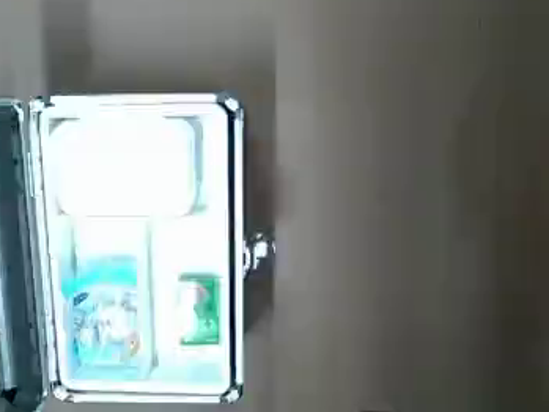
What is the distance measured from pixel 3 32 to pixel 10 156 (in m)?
0.16

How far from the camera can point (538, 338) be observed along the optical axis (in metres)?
0.63

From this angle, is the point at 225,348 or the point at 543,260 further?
the point at 543,260

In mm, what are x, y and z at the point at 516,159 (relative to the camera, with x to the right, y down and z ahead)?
(224, -43, 594)

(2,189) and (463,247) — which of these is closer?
(2,189)

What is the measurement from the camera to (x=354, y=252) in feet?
1.98

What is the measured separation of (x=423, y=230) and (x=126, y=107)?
310 millimetres

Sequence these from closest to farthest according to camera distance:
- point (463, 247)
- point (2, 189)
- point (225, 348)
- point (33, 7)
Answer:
point (2, 189)
point (225, 348)
point (33, 7)
point (463, 247)

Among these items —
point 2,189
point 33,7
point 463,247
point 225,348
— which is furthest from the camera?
point 463,247

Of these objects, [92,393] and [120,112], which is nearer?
[120,112]

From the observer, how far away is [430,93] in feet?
1.89

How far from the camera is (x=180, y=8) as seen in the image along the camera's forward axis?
0.55 m

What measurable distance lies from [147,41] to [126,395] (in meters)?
0.31

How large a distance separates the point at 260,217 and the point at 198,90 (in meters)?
0.13

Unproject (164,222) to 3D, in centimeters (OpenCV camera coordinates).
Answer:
(-9.0, 1.3, 49.0)

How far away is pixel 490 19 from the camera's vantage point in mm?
566

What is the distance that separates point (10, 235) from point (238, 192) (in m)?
0.18

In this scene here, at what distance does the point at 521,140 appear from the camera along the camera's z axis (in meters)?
0.59

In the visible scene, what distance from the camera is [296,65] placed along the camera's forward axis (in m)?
0.56

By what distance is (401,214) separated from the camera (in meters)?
0.60

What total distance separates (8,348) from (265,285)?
0.25m

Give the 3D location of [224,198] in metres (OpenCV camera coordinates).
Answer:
(-0.040, -0.005, 0.471)

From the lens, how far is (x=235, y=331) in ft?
1.61
